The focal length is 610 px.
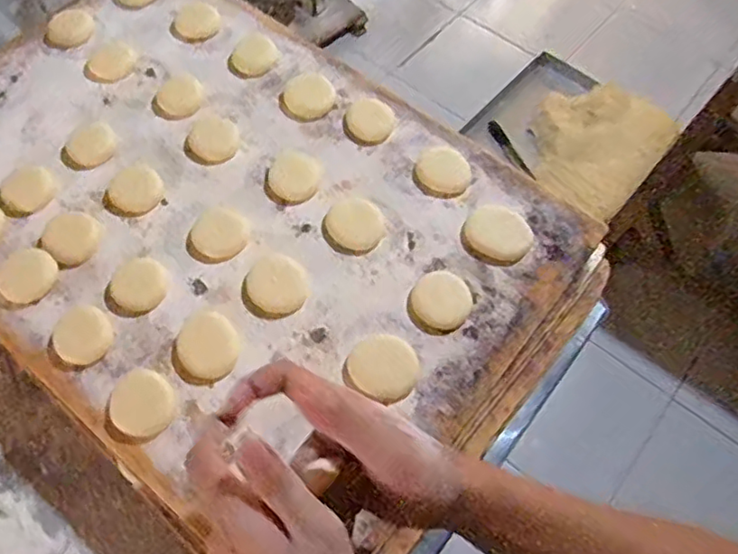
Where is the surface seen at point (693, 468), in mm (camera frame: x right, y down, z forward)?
(497, 295, 978)

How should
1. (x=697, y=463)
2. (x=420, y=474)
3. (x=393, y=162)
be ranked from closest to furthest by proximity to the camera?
(x=420, y=474), (x=393, y=162), (x=697, y=463)

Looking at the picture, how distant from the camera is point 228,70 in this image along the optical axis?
2.055 ft

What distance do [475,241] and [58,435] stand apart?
1.314ft

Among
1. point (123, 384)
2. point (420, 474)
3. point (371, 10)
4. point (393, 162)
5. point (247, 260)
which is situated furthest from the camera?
point (371, 10)

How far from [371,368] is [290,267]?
11.2cm

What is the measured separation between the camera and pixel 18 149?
0.566 metres

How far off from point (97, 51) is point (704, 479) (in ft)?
3.376

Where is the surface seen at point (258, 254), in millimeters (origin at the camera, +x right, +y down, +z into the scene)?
(-96, -19, 523)

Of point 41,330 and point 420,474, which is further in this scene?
point 41,330

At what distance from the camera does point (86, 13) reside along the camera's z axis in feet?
2.153

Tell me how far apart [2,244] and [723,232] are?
2.517 ft

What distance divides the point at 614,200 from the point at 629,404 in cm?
125.1

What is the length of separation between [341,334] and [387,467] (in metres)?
0.188

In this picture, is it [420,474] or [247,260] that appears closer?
[420,474]

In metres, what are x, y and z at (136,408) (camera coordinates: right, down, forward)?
(-0.179, 0.101, 0.457)

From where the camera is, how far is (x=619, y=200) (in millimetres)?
2084

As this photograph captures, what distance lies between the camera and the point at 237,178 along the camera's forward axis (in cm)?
56.8

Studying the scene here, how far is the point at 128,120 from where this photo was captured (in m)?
0.590

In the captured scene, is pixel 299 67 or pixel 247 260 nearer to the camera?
pixel 247 260

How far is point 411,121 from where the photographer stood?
61.1cm

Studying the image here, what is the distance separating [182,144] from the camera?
0.581 metres

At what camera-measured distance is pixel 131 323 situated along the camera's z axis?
49.2 cm
